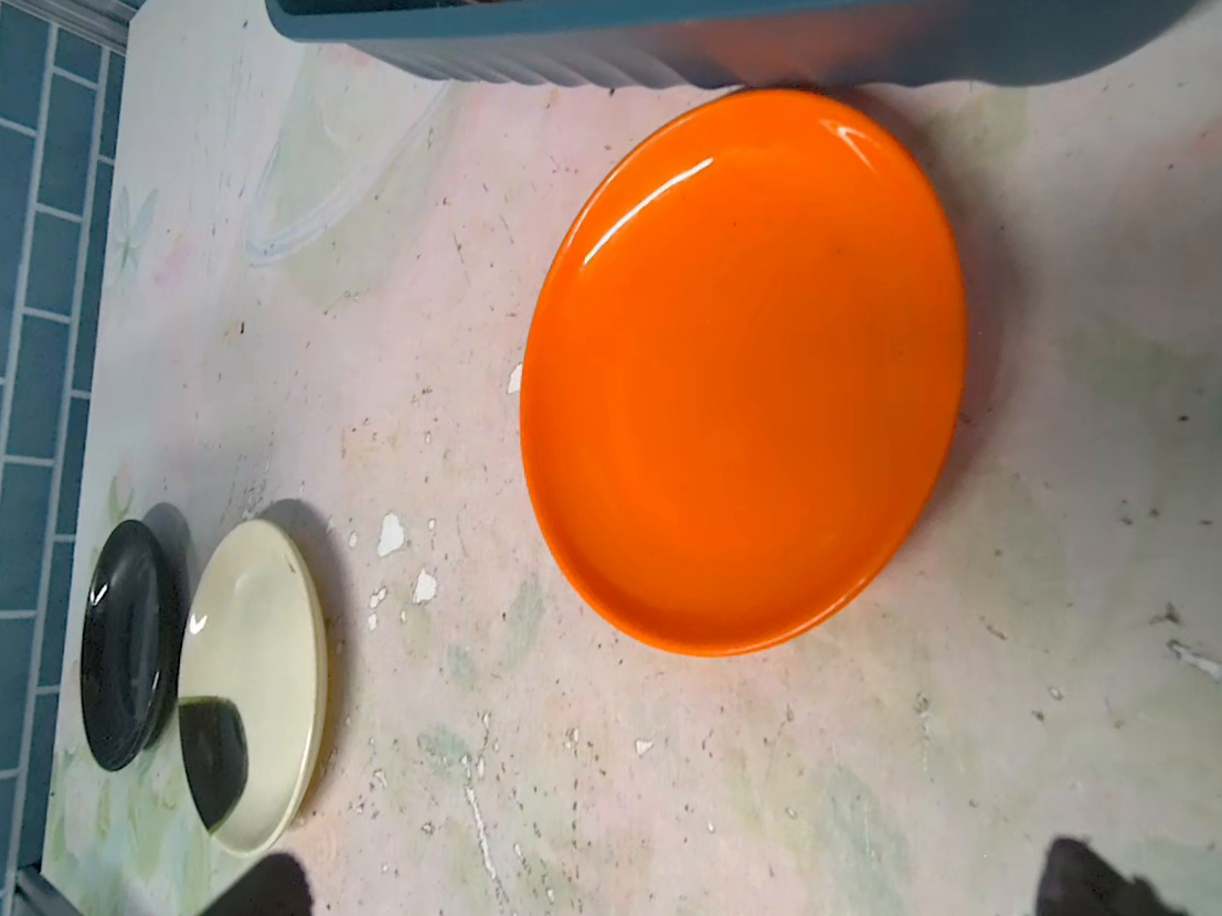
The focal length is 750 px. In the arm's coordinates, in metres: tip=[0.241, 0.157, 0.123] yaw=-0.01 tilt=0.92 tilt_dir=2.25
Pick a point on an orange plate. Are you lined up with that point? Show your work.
Orange plate: at (748, 320)
Going straight down, the gripper lands at: (954, 755)
Offset right in the picture ≈ -0.046 m
Offset up in the picture ≈ 0.112 m
Picture right, in the arm's axes = (cos(yaw), sin(yaw)) = (cos(-0.01), sin(-0.01)) = (1.000, -0.010)
Picture up, in the arm's axes = (-sin(yaw), cos(yaw)) = (0.010, 1.000)
Move = offset right * picture right + offset up * picture up = -0.046 * (1.000, -0.010) + 0.112 * (0.010, 1.000) = (-0.045, 0.112) m
Goal = tip + move = (0.241, 0.157) + (-0.045, 0.112) = (0.196, 0.269) m
Distance to move = sqrt((-0.045)^2 + 0.112^2) = 0.121 m
Lined up (within 0.02 m)? 0.121 >= 0.02, so no
